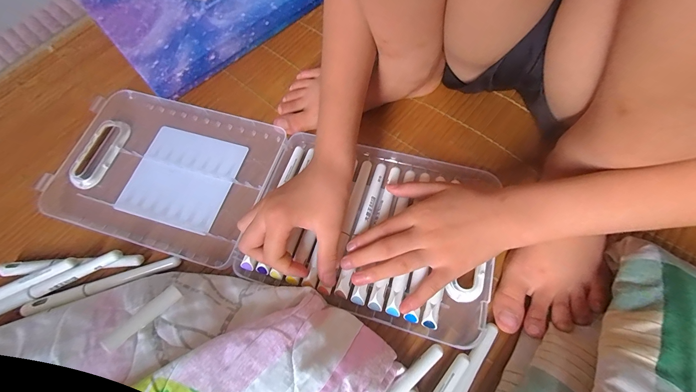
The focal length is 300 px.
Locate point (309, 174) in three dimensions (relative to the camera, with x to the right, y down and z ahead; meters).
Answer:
(-0.030, -0.017, 0.235)

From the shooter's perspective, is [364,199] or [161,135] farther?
[161,135]

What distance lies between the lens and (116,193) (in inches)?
12.38

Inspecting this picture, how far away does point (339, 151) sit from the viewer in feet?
0.77

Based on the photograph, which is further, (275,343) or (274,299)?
(274,299)

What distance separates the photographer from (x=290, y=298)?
23.3 centimetres

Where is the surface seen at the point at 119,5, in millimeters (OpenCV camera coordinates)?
(-276, -230, 359)

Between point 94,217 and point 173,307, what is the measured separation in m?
0.16

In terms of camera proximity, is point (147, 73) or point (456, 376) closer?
point (456, 376)

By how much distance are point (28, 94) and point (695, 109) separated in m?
0.59

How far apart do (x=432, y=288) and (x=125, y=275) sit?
27.3 centimetres

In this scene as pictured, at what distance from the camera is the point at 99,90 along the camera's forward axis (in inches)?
14.45

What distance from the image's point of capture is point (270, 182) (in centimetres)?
29.6

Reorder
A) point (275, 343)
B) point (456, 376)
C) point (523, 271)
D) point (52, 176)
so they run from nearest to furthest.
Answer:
point (275, 343) → point (456, 376) → point (523, 271) → point (52, 176)

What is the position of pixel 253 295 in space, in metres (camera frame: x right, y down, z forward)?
(-0.077, 0.081, 0.243)

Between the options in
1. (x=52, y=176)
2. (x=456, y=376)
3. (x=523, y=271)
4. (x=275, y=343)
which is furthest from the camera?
(x=52, y=176)

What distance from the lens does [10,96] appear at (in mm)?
363

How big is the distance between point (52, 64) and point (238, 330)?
1.417ft

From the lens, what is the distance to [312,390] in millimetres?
189

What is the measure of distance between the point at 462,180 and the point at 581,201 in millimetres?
106

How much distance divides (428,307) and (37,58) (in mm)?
548

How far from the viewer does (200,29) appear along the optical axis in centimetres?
34.7

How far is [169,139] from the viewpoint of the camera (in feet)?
1.10
